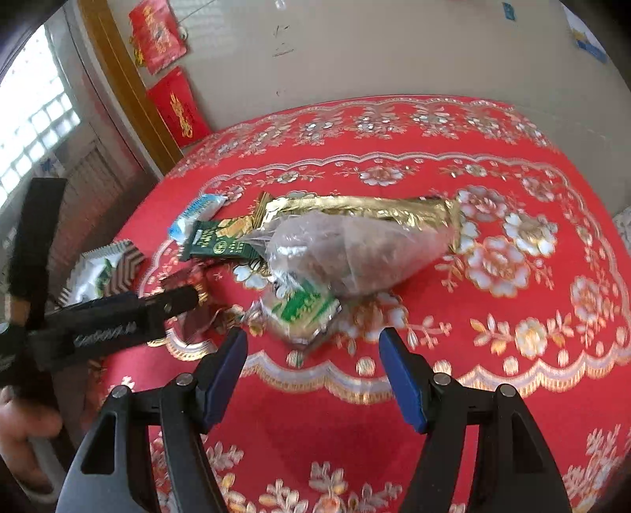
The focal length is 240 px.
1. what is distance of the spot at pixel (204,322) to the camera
About 17.6 centimeters from the camera.
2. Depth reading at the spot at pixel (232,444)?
The spot at pixel (232,444) sits about 12.5 centimeters away.
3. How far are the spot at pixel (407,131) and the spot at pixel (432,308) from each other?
Approximately 28.2 centimeters.
